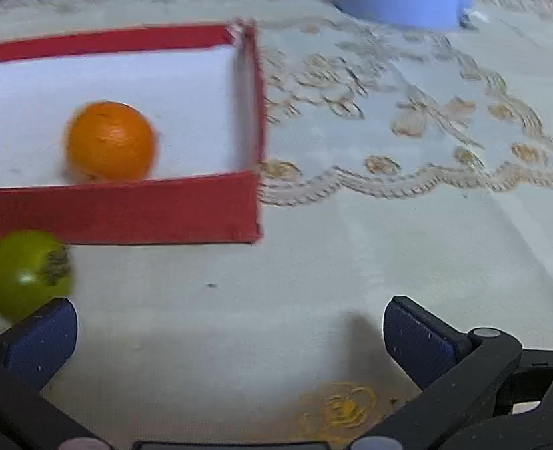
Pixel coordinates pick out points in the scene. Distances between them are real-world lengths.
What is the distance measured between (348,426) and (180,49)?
0.277 meters

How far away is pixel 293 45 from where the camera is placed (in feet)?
1.296

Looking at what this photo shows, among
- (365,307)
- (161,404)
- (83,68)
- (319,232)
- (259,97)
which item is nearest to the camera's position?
(161,404)

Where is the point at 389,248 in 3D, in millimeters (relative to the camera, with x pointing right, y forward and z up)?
(47, 205, -10)

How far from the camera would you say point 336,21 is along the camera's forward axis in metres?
0.460

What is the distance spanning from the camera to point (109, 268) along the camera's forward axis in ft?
0.622

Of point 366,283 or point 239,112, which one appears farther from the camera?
point 239,112

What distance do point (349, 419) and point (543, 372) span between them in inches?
2.73

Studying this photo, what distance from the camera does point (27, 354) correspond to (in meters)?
0.097

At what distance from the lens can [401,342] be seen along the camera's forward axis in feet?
0.406

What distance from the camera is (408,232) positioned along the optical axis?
212mm

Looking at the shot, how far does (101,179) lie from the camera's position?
209 mm

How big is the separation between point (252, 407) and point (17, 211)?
0.390 ft

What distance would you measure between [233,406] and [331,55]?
12.10 inches

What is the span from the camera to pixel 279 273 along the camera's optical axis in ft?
0.632

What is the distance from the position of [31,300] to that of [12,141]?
155 millimetres

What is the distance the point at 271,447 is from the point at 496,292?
0.494 feet

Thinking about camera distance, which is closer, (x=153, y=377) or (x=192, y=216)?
(x=153, y=377)

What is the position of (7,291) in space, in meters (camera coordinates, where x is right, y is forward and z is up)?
(-0.088, 0.147, -0.023)

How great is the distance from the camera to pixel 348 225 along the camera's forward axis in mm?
217

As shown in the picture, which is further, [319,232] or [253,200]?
[319,232]

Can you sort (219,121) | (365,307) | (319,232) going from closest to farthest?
(365,307), (319,232), (219,121)

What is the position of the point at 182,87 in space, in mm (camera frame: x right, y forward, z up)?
(-62, 317, 91)
